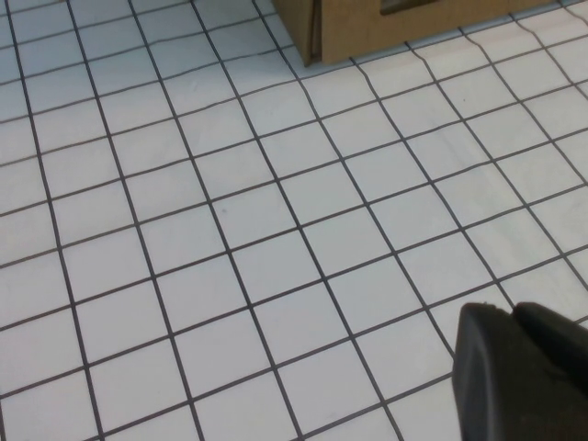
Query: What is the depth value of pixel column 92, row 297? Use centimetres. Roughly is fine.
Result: Its depth is about 34 cm.
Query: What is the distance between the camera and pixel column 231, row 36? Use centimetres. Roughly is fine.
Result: That's 45 cm.
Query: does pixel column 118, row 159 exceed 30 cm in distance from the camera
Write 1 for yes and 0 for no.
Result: 1
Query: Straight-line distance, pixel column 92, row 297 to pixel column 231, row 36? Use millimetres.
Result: Close to 235 mm.
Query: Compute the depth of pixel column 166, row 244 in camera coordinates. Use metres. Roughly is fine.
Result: Maybe 0.35 m.
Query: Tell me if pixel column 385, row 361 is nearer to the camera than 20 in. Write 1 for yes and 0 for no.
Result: 1
